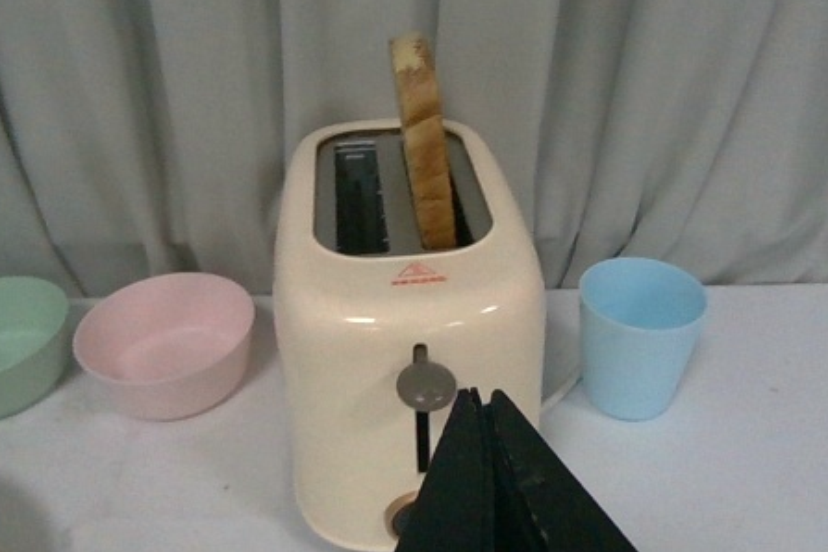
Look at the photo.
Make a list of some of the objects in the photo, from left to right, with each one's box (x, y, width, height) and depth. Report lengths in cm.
- pink bowl: [74, 272, 180, 148]; 54.0 cm
- cream toaster: [274, 120, 271, 432]; 31.4 cm
- bread slice: [391, 33, 65, 217]; 36.5 cm
- light blue cup: [580, 257, 128, 163]; 49.1 cm

